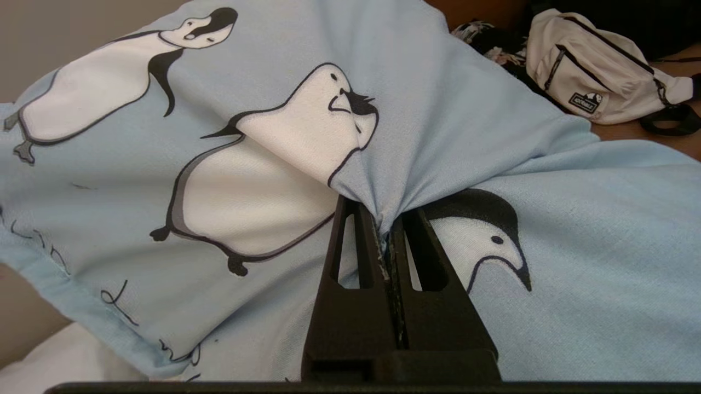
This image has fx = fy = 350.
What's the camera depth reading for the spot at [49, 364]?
approximately 68 cm
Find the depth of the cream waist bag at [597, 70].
approximately 68 cm
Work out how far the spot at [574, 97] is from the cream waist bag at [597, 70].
approximately 6 cm
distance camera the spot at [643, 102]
approximately 69 cm
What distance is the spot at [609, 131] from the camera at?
approximately 71 cm
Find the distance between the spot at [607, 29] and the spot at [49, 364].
approximately 133 cm
